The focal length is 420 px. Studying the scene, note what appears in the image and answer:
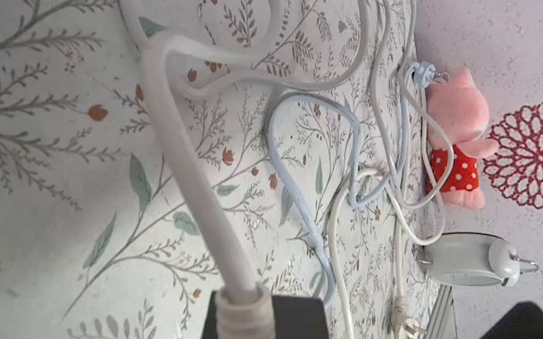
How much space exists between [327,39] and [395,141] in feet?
0.580

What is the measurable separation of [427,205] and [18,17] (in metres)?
0.574

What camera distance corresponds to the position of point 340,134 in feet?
1.244

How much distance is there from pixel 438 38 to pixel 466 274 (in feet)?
1.212

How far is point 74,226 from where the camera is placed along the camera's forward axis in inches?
7.03

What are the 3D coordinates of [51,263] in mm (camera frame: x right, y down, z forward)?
(-89, 36, 171)

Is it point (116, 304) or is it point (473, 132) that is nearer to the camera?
point (116, 304)

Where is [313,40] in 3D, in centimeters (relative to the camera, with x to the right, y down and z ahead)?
(3.4, -9.9, 34.3)

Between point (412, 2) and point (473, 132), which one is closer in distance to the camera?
point (412, 2)

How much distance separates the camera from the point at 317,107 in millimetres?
347

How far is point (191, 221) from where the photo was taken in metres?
0.233

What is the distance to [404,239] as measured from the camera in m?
0.514

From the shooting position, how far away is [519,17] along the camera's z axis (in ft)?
2.078

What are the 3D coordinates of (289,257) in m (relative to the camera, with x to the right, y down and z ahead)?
(0.013, 0.061, 0.309)

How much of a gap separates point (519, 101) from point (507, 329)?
612 mm

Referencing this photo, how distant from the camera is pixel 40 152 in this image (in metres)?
0.168

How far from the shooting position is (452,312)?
0.788 m

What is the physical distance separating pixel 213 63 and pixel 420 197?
1.392ft

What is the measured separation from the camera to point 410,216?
532 mm

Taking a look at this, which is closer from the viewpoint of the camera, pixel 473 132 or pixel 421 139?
pixel 421 139

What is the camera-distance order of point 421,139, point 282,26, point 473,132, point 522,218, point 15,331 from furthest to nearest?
point 522,218
point 473,132
point 421,139
point 282,26
point 15,331

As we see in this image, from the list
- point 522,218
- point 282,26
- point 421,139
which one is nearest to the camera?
point 282,26

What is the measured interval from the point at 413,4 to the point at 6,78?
0.498 meters
